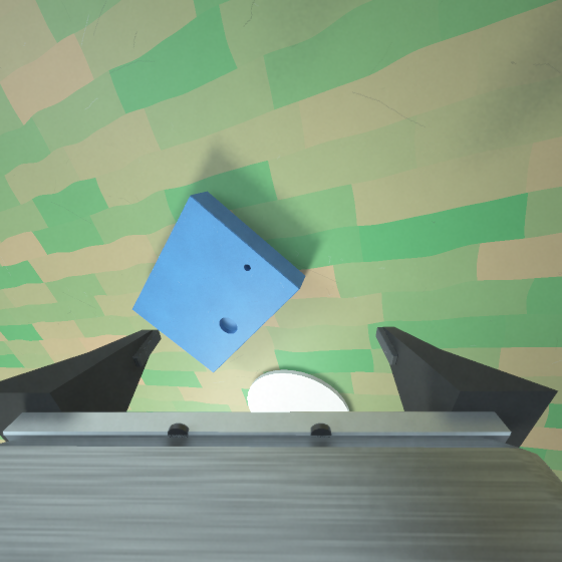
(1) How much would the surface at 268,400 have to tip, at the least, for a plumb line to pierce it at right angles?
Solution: Approx. 0 deg
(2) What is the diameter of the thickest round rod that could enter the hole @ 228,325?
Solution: Approx. 1.4 cm
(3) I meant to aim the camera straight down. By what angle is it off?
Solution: Approx. 30 deg
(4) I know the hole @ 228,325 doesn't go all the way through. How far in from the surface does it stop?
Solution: Approx. 0.4 cm
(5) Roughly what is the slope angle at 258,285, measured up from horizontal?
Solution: Approx. 0 deg
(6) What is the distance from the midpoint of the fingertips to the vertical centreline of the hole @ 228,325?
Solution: Approx. 6.1 cm
